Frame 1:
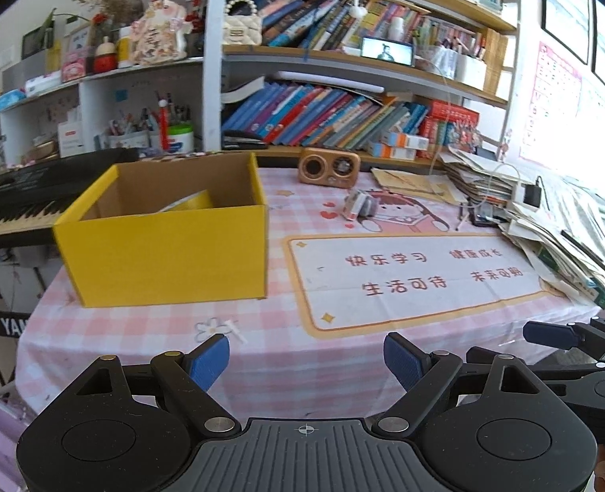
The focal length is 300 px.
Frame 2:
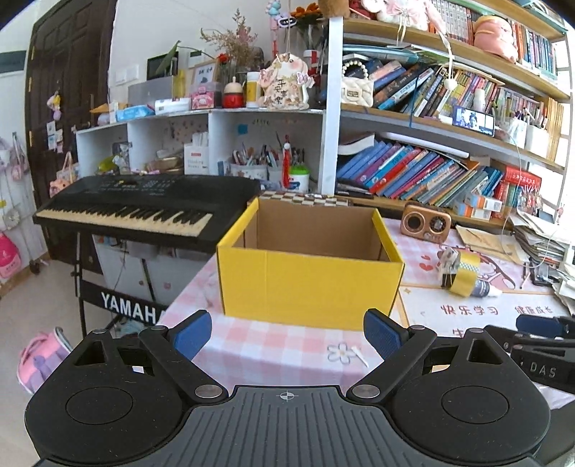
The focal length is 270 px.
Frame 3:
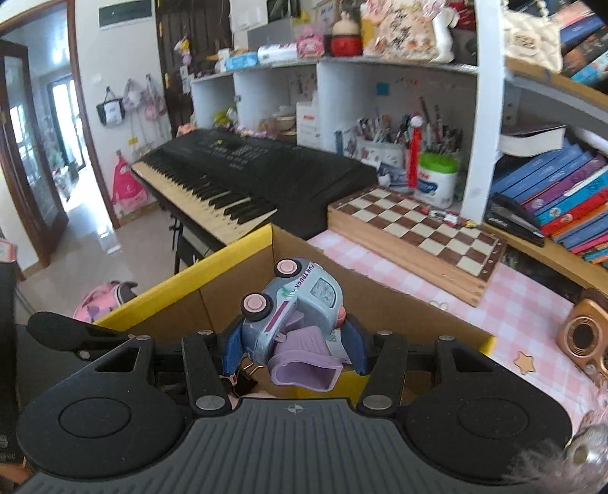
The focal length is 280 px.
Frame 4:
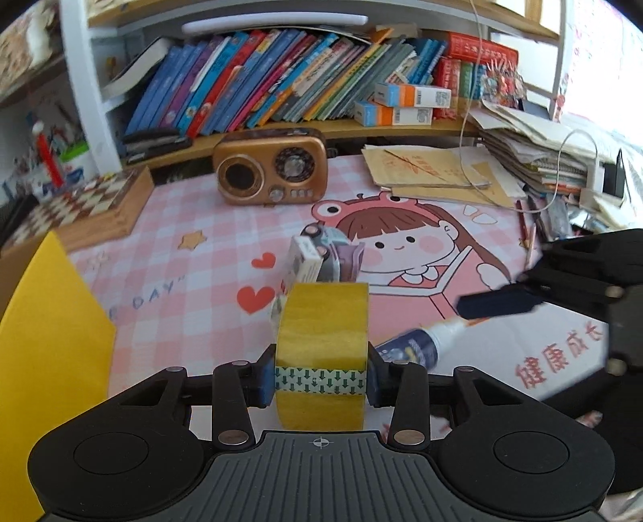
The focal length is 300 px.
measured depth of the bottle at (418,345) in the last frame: 182mm
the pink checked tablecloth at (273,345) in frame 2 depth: 341mm
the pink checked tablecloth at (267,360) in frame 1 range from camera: 281mm
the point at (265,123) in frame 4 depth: 505mm
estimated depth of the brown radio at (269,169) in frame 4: 329mm
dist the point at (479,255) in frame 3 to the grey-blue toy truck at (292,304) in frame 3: 343mm
